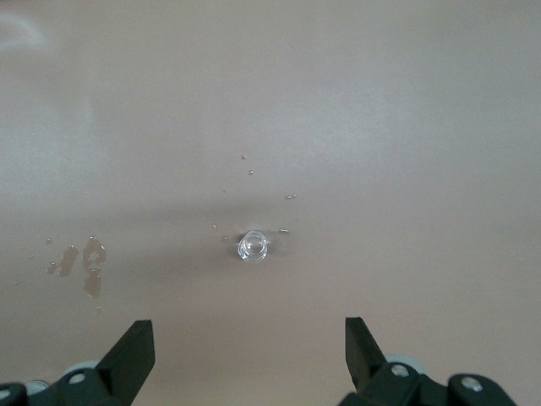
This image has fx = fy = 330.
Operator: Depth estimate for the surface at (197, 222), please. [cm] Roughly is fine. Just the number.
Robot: 63
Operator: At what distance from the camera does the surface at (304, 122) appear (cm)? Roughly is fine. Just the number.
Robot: 61
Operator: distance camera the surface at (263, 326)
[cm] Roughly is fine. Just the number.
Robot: 66
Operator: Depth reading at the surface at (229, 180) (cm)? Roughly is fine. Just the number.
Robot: 62
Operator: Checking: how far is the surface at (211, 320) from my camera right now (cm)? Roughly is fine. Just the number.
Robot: 66
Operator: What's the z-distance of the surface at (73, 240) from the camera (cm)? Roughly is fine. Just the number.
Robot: 64
